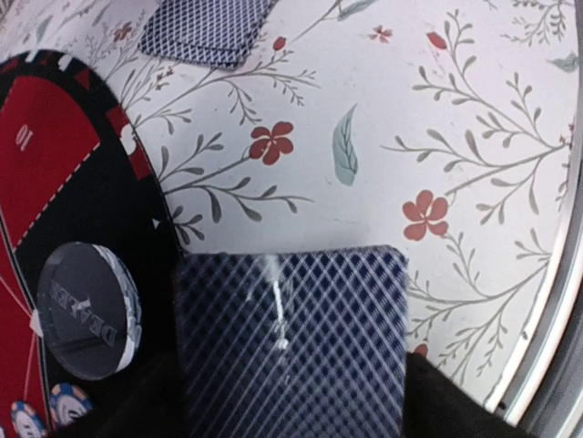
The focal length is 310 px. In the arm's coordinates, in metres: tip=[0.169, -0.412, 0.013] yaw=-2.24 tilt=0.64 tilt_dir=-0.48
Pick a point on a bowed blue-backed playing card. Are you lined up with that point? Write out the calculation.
Bowed blue-backed playing card: pixel (292, 350)
Spot straight below the gripper: (289, 372)
Error right in the image: about 0.004 m
Error up in the image: about 0.012 m
Image right, in the arm's axes = (cos(yaw), sin(yaw)) = (cos(-2.24), sin(-2.24)) = (-0.620, -0.784)
Image up, in the arm's axes = (-sin(yaw), cos(yaw)) = (0.784, -0.620)
Move = error right * image right + error up * image up = 0.004 * (-0.620, -0.784) + 0.012 * (0.784, -0.620) = (0.007, -0.011) m
New position = tip + move = (0.169, -0.412) + (0.007, -0.011) = (0.176, -0.423) m
Length of the move = sqrt(0.007^2 + (-0.011)^2) = 0.013 m
Lined up (within 0.02 m)? 0.013 < 0.02, so yes
